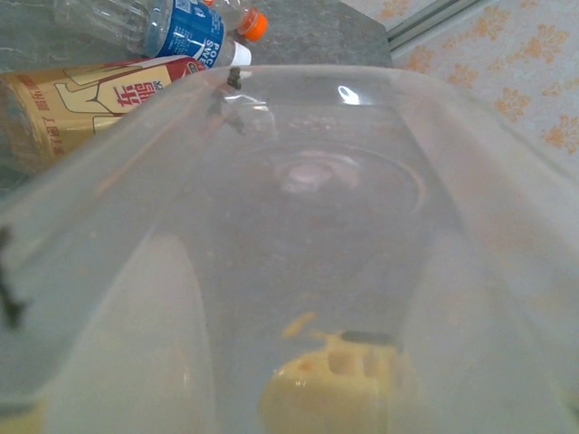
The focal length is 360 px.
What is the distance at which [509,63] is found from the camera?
0.563 m

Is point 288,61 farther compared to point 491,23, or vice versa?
point 491,23

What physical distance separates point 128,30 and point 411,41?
0.573m

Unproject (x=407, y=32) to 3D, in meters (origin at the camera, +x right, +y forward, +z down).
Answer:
(0.229, 0.662, -0.348)

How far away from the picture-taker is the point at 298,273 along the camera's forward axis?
7.40 inches

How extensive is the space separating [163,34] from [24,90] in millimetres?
119

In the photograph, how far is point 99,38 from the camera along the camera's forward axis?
277 millimetres

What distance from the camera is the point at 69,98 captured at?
0.701 ft

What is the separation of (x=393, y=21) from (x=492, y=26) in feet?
0.545

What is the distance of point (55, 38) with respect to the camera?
0.275 meters

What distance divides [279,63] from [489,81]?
375mm

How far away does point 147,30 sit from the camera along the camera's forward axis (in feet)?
0.897

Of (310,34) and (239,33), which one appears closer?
(239,33)

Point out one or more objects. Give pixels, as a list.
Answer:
- clear plastic bottle (118, 22)

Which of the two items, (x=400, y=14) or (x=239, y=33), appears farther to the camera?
(x=400, y=14)

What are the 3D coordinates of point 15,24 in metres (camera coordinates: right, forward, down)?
(-0.197, 0.258, -0.141)

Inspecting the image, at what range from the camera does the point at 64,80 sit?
0.215m

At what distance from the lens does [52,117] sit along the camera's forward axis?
0.677 feet
